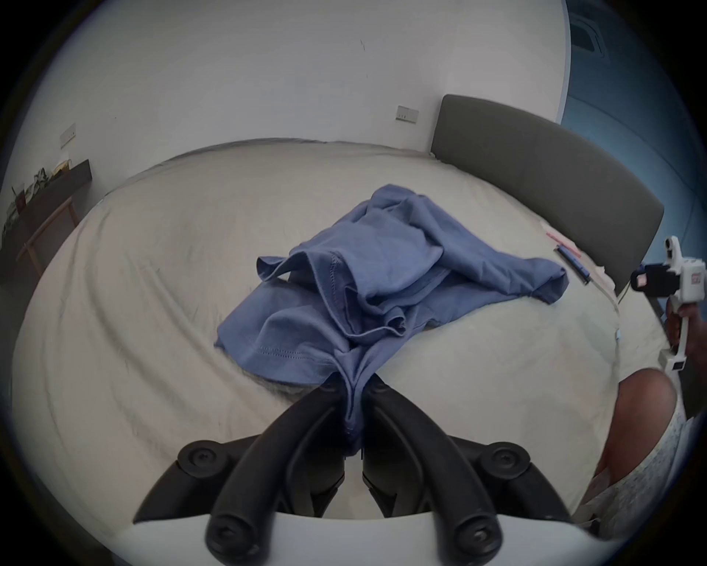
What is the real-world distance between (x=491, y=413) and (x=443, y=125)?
158.8 cm

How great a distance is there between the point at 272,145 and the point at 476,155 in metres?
1.124

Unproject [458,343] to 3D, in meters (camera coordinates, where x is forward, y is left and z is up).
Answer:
(0.189, -0.105, -0.060)

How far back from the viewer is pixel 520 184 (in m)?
0.763

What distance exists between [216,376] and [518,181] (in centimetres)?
129.1

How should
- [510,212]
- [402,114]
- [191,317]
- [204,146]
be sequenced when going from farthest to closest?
1. [402,114]
2. [204,146]
3. [510,212]
4. [191,317]

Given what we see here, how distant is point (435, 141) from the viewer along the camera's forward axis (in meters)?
1.189

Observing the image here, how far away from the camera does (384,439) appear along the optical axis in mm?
63

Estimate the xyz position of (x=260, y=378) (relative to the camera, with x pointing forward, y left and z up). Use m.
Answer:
(0.139, 0.071, -0.072)

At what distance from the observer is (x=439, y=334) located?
19.4 centimetres

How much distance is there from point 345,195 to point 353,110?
0.973 metres

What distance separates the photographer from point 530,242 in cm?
43.3

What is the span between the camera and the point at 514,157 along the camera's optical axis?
0.737m

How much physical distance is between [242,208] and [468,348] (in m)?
0.397

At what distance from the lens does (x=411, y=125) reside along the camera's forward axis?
1119 mm

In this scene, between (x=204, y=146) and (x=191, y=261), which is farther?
(x=204, y=146)

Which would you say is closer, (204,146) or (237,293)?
(237,293)

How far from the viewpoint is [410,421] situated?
6.2 cm

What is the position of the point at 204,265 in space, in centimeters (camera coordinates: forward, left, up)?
(21.5, 18.4, 2.3)

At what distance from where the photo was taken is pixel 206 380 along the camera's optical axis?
0.418ft

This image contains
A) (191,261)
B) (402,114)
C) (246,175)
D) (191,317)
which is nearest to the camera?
(191,317)

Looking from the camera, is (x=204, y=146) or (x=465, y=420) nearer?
(x=465, y=420)

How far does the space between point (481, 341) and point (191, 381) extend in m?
0.276
